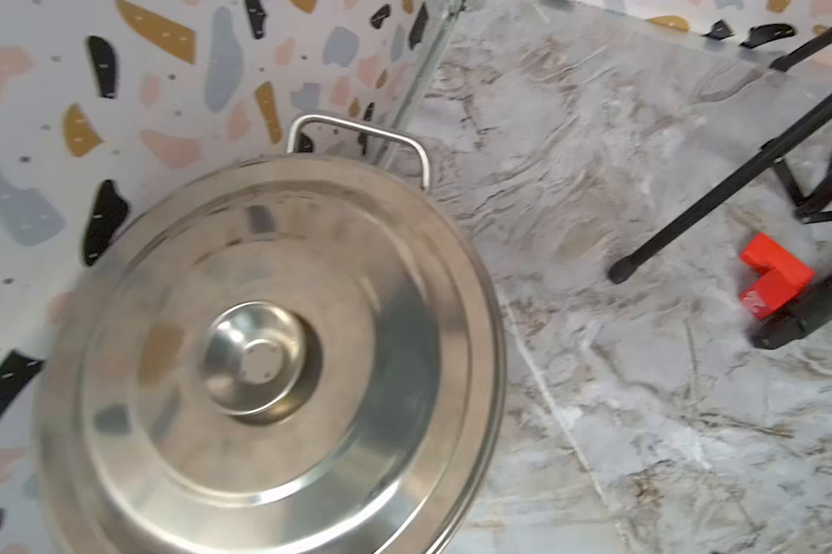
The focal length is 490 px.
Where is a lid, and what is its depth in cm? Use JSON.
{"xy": [360, 400], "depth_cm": 25.8}
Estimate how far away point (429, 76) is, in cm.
55.3
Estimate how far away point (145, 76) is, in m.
0.30
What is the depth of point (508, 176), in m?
0.51
